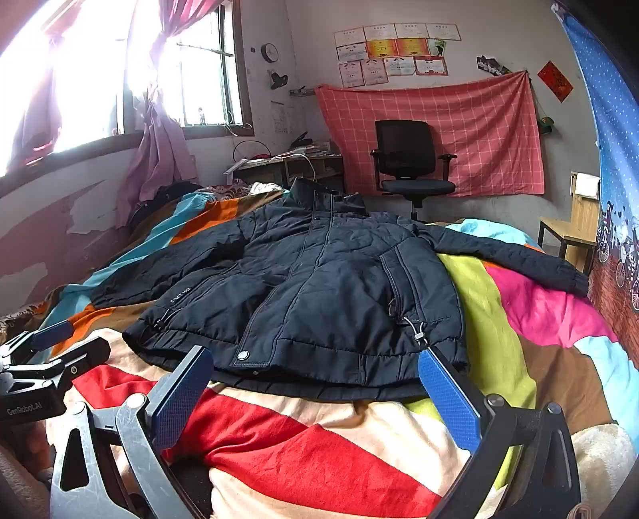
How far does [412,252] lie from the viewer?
45.3cm

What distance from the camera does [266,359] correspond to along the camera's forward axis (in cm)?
26.9

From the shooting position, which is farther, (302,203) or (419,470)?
(302,203)

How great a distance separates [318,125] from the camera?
1846 mm

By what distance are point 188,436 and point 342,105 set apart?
2.189m

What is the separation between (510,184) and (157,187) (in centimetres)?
233.9

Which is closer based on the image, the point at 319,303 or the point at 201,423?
the point at 201,423

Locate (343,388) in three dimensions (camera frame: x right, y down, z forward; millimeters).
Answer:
(31, 124, 253)

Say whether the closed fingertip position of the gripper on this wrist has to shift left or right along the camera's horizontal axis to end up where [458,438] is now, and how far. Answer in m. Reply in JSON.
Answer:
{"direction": "right", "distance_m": 0.050}

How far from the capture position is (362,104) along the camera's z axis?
5.283ft

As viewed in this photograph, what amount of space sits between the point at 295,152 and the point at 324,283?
1.402 metres

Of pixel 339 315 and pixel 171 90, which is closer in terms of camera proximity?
pixel 339 315

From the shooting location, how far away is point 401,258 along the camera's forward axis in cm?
45.0

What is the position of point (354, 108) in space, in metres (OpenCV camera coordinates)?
(0.320, -1.377, 1.645)

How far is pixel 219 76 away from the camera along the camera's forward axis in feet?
3.692

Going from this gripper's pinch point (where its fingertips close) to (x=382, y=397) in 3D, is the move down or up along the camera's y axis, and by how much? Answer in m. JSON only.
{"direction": "down", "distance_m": 0.092}

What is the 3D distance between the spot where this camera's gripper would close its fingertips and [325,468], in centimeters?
14.7

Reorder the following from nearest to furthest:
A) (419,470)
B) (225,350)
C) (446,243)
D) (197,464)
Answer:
(419,470)
(197,464)
(225,350)
(446,243)

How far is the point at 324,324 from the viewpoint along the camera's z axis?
0.299 m

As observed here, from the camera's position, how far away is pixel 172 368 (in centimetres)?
28.4

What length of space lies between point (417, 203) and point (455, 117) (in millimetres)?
849

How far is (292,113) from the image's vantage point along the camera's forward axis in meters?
1.733

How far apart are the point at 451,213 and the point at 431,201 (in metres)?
0.196

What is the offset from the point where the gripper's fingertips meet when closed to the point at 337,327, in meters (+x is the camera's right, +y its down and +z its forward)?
(0.026, 0.025, 0.166)

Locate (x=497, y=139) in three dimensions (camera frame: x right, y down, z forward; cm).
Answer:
(142.7, -107.5, 129.8)

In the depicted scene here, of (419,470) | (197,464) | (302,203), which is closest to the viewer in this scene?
(419,470)

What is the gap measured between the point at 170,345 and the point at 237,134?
1395 mm
